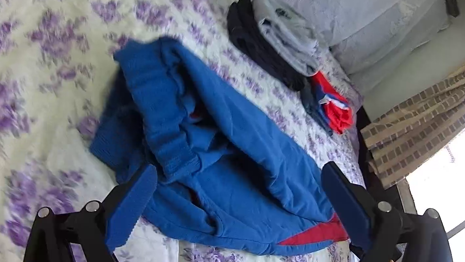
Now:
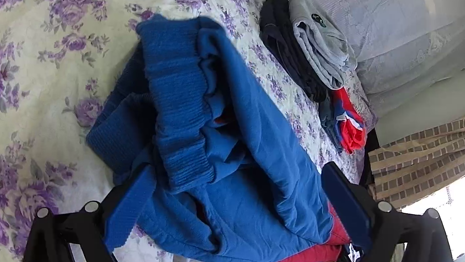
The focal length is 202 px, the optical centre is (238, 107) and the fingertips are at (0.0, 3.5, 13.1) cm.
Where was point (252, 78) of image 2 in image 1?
[215, 76]
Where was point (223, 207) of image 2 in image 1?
[216, 193]
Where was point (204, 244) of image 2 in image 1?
[202, 226]
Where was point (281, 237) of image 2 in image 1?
[282, 218]
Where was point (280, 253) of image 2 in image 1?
[282, 232]
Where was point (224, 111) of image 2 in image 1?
[195, 107]
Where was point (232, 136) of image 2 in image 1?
[209, 128]
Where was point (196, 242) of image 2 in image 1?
[194, 225]
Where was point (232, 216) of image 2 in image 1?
[227, 201]
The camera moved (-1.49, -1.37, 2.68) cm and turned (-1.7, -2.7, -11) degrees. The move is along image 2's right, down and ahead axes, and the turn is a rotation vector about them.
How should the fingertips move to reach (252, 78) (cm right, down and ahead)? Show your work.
In image 1: (215, 76)
Lens distortion: small
Corrected for the turn = (215, 76) rotated by (1.7, 2.7, 11) degrees = (231, 67)
Parallax in x = 231 - 252 = -21 px
Pixels from centre = 231 - 238 = -7 px
Depth = (focal length · move right - pixels from centre · move ahead) / parallax = (202 · (-1.49) - (-7) · 2.68) / (-21) = (-300.98 - (-18.76)) / (-21) = -282.22 / (-21) = 13.4 cm
Right of the camera = (x - centre x) · depth / focal length = (252 - 238) · 13.4 / 202 = 0.9 cm
Down from the camera = (y - centre y) · depth / focal length = (78 - 107) · 13.4 / 202 = -1.9 cm
Offset = (right, down, depth) - fingertips = (0.9, -1.9, 13.4) - (0.0, 3.5, 13.1) = (0.9, -5.4, 0.3) cm
Between the fingers? no
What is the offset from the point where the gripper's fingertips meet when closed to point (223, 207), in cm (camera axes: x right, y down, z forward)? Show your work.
In image 1: (216, 193)
Lens distortion: too large to triangulate
Depth ≈ 17.2 cm
Right of the camera ≈ -1.4 cm
Down from the camera ≈ 9.3 cm
Offset = (right, down, depth) - fingertips = (-1.4, 9.3, 17.2) - (0.0, 3.5, 13.1) = (-1.4, 5.8, 4.1) cm
Between the fingers? no
